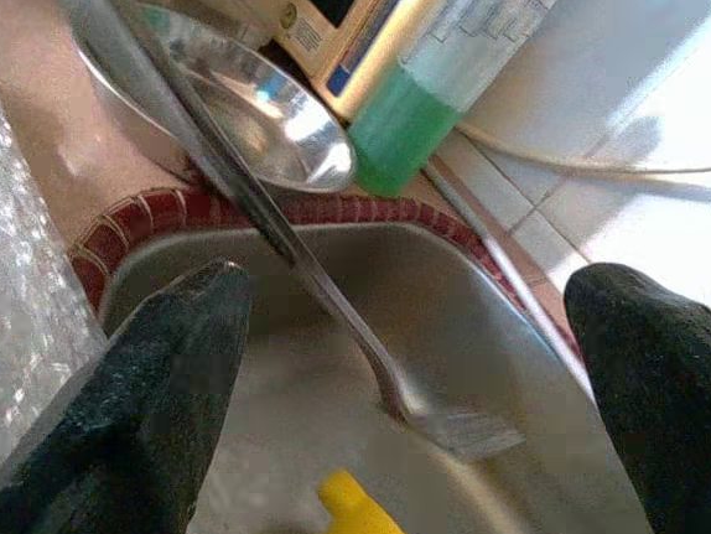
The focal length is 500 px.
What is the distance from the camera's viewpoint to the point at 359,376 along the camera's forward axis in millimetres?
437

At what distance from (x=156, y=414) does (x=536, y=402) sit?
1.225ft

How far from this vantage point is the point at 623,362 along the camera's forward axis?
0.265 ft

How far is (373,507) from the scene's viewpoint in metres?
0.28

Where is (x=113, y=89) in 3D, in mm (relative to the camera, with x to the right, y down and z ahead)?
(-107, -79, 220)

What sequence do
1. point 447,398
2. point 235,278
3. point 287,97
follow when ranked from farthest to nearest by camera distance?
1. point 447,398
2. point 287,97
3. point 235,278

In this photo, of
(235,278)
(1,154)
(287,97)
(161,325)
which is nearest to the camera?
(161,325)

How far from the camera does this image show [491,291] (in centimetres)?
40.3

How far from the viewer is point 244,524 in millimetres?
308

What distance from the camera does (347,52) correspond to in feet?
1.18

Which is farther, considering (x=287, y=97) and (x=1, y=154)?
(x=287, y=97)

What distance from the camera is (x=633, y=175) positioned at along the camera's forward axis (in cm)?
41.1

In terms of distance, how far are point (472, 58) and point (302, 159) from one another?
12.4 centimetres

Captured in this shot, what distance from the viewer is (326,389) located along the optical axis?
1.343ft

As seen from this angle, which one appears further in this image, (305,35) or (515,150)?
(515,150)

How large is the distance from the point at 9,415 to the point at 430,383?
1.171ft

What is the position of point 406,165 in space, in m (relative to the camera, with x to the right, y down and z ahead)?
(0.036, -0.072, 0.350)

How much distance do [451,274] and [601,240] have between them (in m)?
0.14

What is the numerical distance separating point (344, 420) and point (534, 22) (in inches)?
12.37

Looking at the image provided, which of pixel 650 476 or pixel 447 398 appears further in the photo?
pixel 447 398

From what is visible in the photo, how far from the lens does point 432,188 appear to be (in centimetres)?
44.2

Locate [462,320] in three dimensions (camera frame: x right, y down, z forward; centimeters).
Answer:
(8.9, 4.4, 41.5)

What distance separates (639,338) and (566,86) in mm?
429
